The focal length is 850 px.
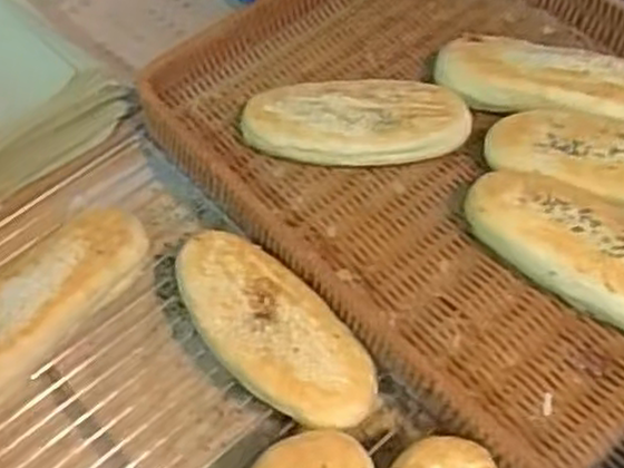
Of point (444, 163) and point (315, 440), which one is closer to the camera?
point (315, 440)

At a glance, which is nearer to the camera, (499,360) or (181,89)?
(499,360)

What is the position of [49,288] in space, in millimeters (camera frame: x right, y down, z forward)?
(-156, 32, 499)

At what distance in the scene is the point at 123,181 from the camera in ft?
2.004

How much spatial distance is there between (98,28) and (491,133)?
0.380m

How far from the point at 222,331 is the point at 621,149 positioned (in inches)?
10.54

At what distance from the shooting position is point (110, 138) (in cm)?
61.4

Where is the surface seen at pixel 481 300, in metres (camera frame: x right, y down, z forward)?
(0.102, 0.040, 0.517)

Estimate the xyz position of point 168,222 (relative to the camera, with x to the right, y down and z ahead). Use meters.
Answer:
(-0.104, -0.009, 0.616)

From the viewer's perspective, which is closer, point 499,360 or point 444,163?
point 499,360

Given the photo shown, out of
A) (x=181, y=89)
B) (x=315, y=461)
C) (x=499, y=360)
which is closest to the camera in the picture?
(x=315, y=461)

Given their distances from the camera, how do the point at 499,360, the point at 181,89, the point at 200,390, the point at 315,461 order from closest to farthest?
1. the point at 315,461
2. the point at 499,360
3. the point at 200,390
4. the point at 181,89

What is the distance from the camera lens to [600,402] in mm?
479

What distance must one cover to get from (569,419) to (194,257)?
0.234 m

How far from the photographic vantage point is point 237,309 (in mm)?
494

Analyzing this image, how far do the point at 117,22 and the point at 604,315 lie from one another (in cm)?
48.2

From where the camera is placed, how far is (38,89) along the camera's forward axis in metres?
0.596

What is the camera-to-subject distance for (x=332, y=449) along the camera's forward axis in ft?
1.458

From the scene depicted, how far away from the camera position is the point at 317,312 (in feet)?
1.634

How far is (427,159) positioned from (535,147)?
70 mm

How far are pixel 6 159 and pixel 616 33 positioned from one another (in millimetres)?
441

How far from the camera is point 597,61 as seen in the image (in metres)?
0.576

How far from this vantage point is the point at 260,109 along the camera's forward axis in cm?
56.5
